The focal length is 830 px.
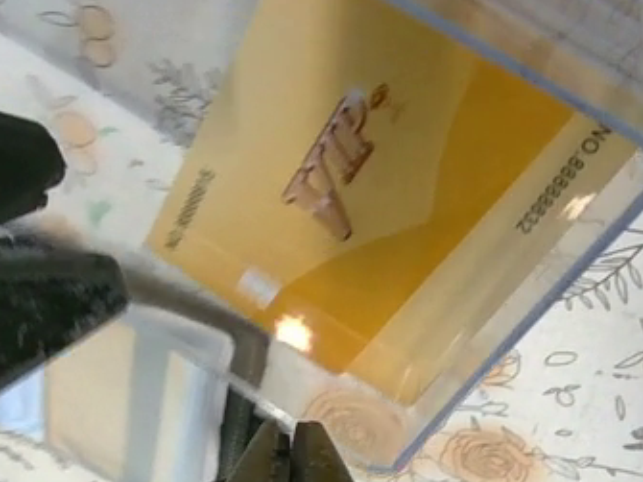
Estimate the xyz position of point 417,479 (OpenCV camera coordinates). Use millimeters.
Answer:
(32, 79, 269)

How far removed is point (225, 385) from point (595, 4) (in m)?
0.16

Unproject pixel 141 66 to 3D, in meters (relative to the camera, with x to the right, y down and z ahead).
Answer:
(-0.047, -0.045, 0.220)

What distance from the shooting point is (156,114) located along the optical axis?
0.23 metres

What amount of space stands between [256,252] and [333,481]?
0.08 m

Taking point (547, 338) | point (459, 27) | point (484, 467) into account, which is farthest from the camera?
point (484, 467)

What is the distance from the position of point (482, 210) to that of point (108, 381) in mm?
172

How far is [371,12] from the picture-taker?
0.14 meters

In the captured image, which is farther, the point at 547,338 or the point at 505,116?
the point at 547,338

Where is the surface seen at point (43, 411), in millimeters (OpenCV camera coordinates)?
(-106, 65, 307)

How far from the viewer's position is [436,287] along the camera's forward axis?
0.544ft

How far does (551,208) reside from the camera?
5.87 inches

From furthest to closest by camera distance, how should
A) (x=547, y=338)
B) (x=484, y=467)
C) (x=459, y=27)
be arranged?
(x=484, y=467), (x=547, y=338), (x=459, y=27)

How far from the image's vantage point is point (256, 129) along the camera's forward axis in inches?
6.34

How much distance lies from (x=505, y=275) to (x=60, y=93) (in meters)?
0.14

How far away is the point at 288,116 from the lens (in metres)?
0.16

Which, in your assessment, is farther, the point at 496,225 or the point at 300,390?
the point at 300,390

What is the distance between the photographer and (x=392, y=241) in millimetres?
164

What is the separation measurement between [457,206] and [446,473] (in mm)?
135

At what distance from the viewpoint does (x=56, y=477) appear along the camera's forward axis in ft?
1.16

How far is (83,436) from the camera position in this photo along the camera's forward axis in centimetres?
30.4

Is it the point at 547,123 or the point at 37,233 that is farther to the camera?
the point at 37,233
